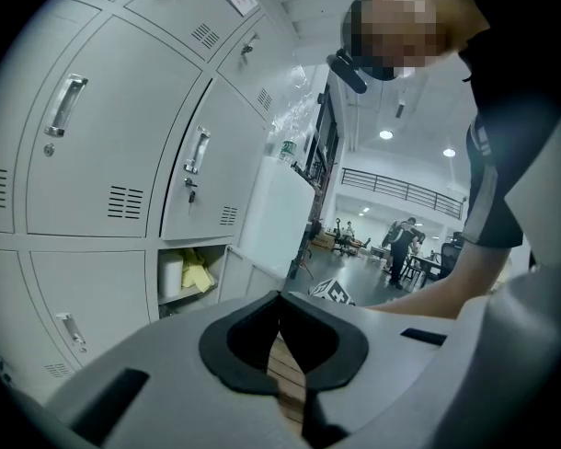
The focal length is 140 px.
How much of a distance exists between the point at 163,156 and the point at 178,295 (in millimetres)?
453

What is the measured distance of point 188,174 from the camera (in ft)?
0.899

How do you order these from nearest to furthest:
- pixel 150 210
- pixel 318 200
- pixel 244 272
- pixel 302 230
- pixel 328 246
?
pixel 150 210 → pixel 244 272 → pixel 302 230 → pixel 318 200 → pixel 328 246

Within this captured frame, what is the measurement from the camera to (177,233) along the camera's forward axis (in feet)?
0.938

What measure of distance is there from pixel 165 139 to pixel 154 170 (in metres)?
0.071

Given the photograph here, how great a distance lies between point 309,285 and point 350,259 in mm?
2641

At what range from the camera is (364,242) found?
4.709 metres

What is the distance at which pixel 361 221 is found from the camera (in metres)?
4.767

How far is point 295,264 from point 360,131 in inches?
215.26

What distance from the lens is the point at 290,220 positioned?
28.75 inches

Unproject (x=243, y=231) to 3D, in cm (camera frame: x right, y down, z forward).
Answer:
(-14.9, 2.8, 54.5)

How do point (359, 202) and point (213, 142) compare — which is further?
point (359, 202)

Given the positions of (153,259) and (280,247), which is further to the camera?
(280,247)

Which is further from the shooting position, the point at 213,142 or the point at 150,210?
the point at 213,142

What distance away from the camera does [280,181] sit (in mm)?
553

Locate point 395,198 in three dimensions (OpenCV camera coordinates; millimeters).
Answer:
(4383, -987, 4386)

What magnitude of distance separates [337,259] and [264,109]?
147.87 inches

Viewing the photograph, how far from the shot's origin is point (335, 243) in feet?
14.507

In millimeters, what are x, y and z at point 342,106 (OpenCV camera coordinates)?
(1848, -3473, 3167)

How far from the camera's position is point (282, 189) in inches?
23.05

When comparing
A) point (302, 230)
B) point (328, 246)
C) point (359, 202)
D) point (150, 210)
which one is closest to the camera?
point (150, 210)

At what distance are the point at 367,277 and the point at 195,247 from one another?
131.38 inches

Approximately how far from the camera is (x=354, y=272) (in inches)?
111.00
